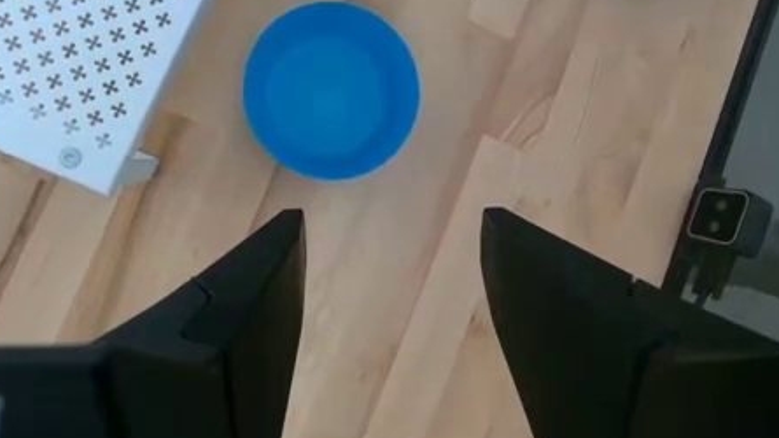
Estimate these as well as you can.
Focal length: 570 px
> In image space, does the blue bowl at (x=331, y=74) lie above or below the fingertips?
Above.
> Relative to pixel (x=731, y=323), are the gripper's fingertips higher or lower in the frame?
Higher.
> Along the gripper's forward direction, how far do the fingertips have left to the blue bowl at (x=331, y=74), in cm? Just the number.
31.8
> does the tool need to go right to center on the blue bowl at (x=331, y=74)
No.
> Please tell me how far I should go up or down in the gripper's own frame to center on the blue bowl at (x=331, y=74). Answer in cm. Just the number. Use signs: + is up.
-4.3
